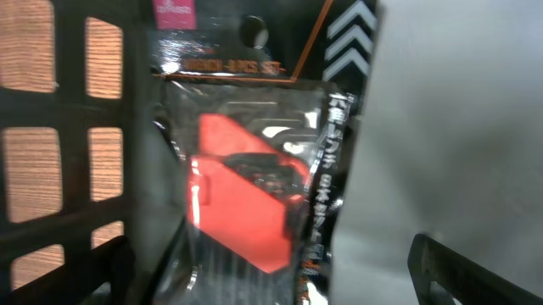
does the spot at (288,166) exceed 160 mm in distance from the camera no
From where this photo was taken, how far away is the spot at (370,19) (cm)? 9.3 cm
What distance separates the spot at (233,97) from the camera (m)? 0.102 m
